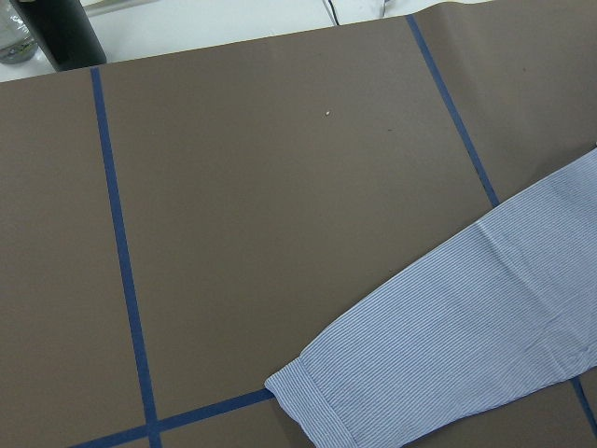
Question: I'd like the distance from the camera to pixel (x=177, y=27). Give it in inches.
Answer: About 25.6 in

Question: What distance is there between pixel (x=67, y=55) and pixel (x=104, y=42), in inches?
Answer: About 4.0 in

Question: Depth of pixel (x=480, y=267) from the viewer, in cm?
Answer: About 46.2 cm

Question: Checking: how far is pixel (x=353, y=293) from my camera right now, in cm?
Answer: About 44.1 cm

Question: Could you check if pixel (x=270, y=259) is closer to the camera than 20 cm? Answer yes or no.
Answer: No

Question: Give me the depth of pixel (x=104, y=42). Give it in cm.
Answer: About 63.1 cm

